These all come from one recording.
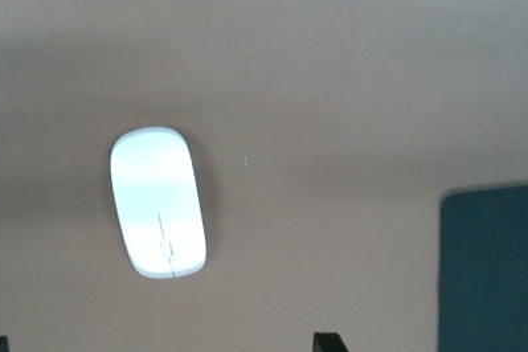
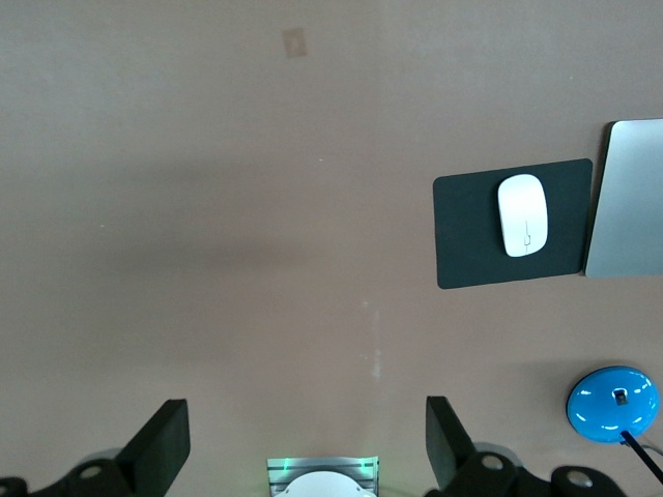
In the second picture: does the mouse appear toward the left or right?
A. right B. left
A
